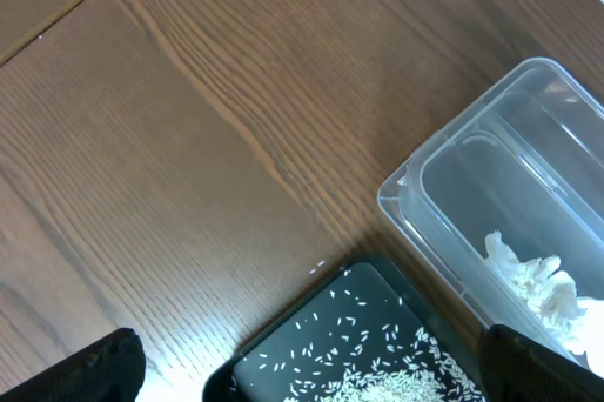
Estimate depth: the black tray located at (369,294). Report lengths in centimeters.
Approximately 33.5 centimetres.
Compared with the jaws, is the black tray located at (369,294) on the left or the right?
Right!
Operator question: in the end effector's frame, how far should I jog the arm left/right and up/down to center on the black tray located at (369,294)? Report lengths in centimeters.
5.5 centimetres to the right, 14.1 centimetres down.
